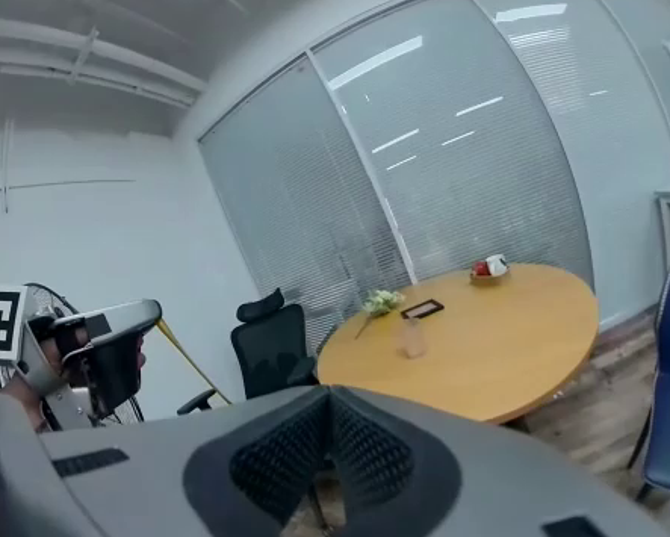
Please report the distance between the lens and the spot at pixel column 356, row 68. The estimated depth of the spot at pixel column 356, row 68 from the camera is 1.126 m.
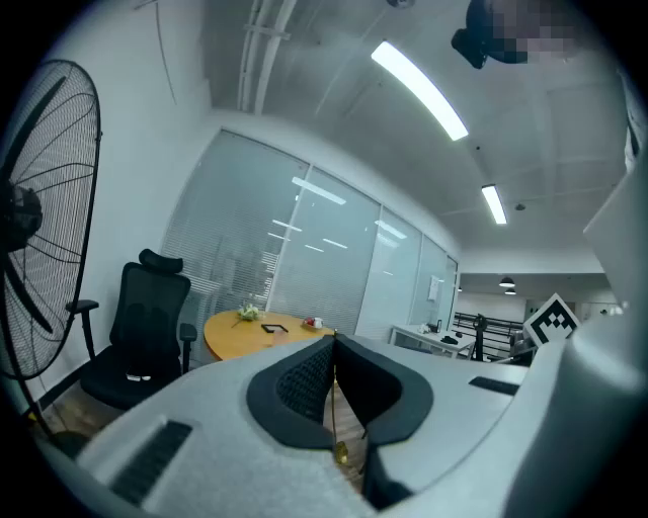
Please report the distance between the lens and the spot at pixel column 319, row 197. The estimated depth of the spot at pixel column 319, row 197 from the camera is 1.643 m.
